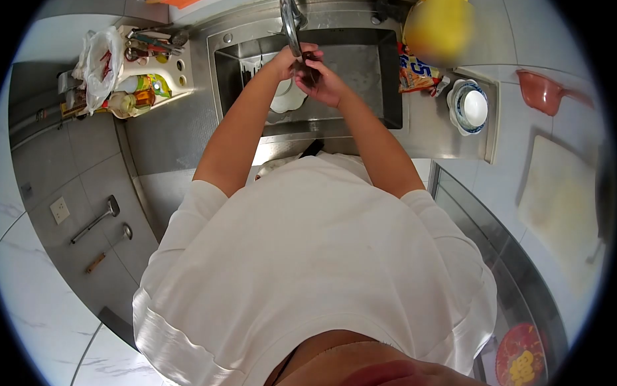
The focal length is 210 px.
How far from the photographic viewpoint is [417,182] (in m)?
0.379

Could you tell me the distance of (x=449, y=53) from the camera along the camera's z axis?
359mm

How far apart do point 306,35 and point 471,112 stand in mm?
857

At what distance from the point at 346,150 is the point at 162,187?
0.861m

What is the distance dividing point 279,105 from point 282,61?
36.0 cm

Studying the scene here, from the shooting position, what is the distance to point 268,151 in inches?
28.98

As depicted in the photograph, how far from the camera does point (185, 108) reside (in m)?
0.645

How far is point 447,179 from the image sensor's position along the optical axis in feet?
4.282

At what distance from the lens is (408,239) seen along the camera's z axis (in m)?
0.221

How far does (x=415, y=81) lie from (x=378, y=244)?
0.557 metres

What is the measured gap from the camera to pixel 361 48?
682 millimetres

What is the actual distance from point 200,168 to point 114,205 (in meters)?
0.810

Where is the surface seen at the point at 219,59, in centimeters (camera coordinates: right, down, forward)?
(-32.2, -49.1, 58.1)

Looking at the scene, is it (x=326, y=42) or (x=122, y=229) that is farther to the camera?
(x=326, y=42)

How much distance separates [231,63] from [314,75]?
1.622 ft

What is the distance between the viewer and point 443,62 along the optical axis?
0.395 meters

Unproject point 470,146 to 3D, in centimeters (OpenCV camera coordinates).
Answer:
(73.4, -20.5, 68.7)

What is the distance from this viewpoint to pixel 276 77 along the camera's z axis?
39.6 cm

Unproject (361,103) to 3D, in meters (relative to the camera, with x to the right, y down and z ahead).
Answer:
(0.124, -0.203, 0.429)
